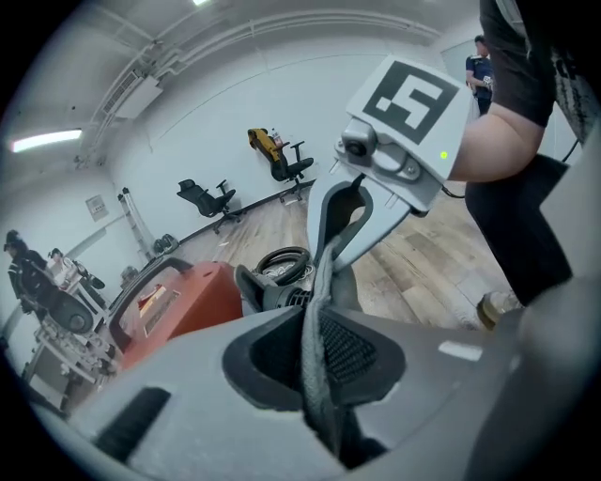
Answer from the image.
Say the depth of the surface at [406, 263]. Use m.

It's roughly 0.551 meters from the lens.

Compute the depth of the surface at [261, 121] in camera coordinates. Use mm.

Around 1977 millimeters.

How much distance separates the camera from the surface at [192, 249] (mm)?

2018 millimeters or so.

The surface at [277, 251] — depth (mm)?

Looks like 874 millimeters.

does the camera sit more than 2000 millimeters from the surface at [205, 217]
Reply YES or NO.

YES

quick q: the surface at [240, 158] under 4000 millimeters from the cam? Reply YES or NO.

YES

